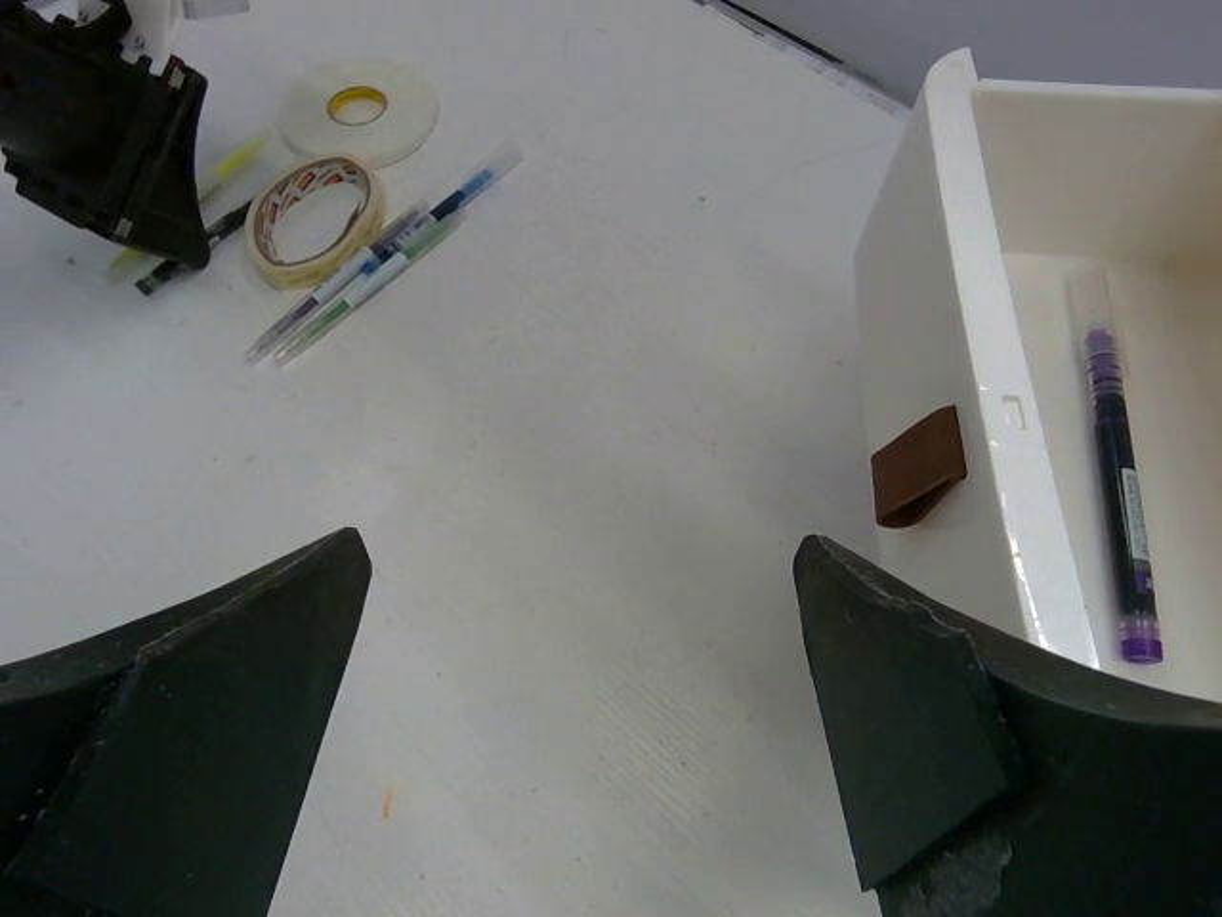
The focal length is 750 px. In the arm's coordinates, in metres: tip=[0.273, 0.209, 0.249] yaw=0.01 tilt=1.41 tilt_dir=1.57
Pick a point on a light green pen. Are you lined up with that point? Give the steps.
Light green pen: at (426, 239)
Going straight down, the gripper lands at: (585, 748)
Gap right in the picture ≈ -0.109 m
Gap up in the picture ≈ 0.308 m
Picture right, in the arm's axes = (cos(yaw), sin(yaw)) = (cos(0.01), sin(0.01)) = (1.000, 0.010)
Picture up, in the arm's axes = (-sin(yaw), cos(yaw)) = (-0.010, 1.000)
Move = gap right × picture right + gap up × picture up = -0.109 × (1.000, 0.010) + 0.308 × (-0.010, 1.000) = (-0.112, 0.307) m
Target = tip + move = (0.273, 0.209) + (-0.112, 0.307) = (0.161, 0.516) m
Length of the move = √((-0.112)² + 0.307²) = 0.327 m
Lined up (within 0.02 m)? 0.327 ≥ 0.02, so no
